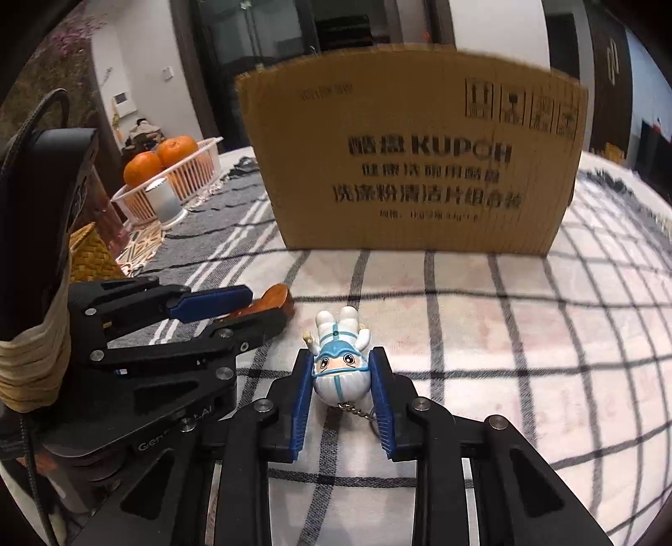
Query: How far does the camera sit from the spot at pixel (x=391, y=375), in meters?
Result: 0.096
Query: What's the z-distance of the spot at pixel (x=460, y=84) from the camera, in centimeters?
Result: 9.5
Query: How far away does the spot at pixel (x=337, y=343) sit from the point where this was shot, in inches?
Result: 4.4
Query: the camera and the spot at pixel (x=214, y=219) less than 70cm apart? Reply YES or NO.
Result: YES
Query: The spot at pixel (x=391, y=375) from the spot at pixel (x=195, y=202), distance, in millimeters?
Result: 421
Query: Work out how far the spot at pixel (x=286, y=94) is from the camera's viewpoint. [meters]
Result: 0.118
